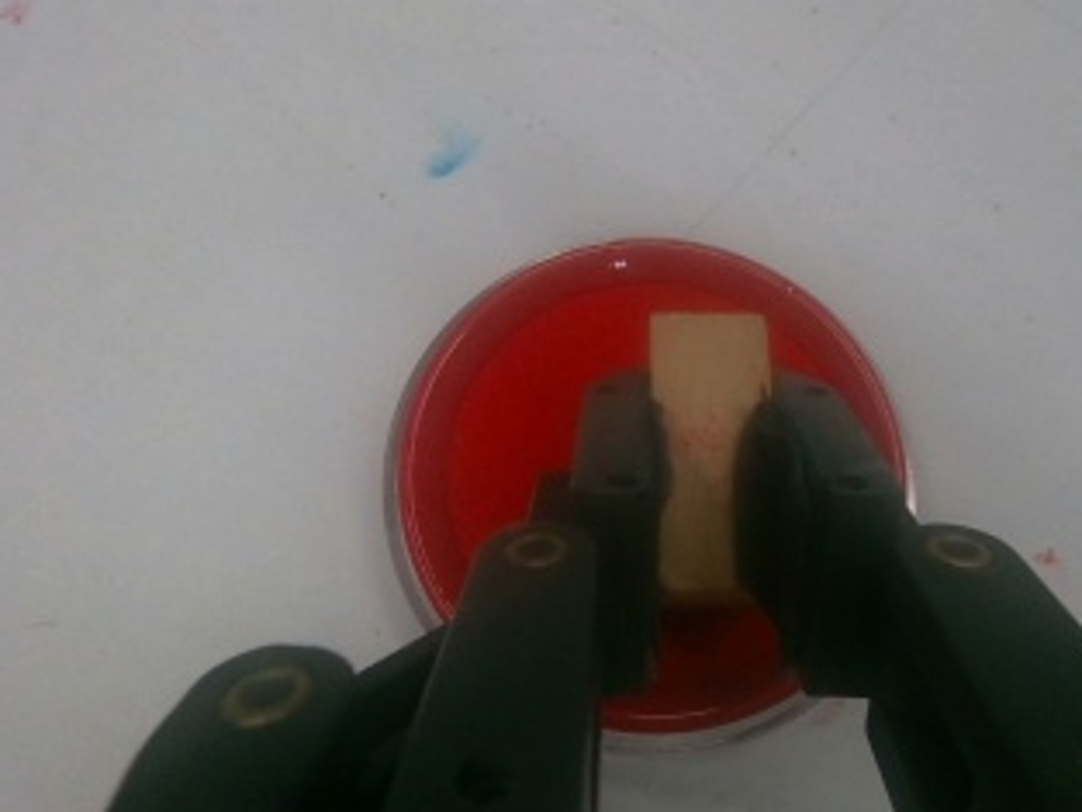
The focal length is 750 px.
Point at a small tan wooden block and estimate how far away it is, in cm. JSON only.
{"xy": [706, 347], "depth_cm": 9.7}
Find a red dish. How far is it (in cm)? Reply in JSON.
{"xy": [547, 333], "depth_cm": 11.9}
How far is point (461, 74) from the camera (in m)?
0.153
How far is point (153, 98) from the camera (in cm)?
14.6
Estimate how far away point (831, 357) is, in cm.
12.0
